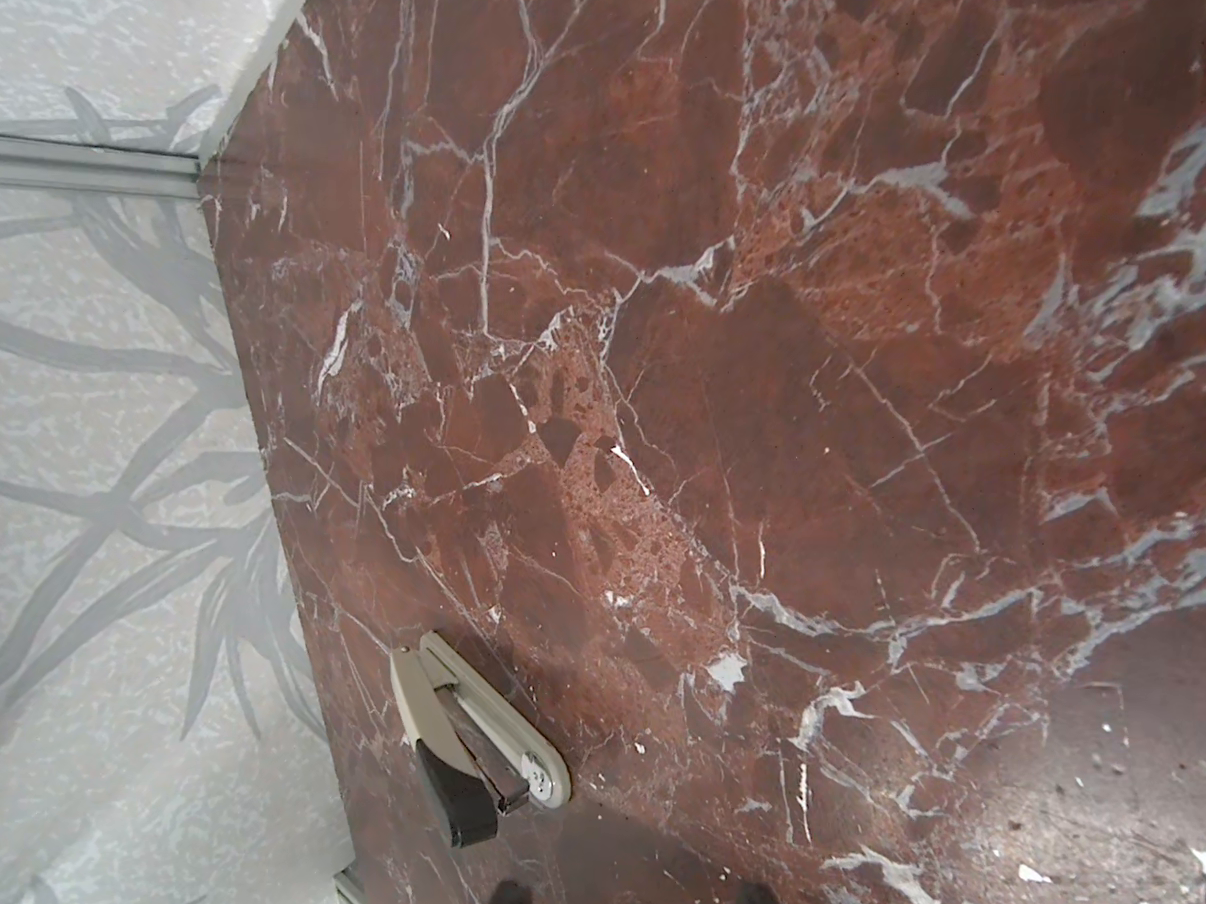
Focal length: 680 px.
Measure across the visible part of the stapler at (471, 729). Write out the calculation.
True size ≈ 6.4 cm
Opposite edges: (415, 754), (516, 710)
Apparent size = sqrt((516 - 415)^2 + (754 - 710)^2) = 110 px
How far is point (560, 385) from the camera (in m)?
0.320
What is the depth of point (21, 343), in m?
0.603
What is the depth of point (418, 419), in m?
0.425
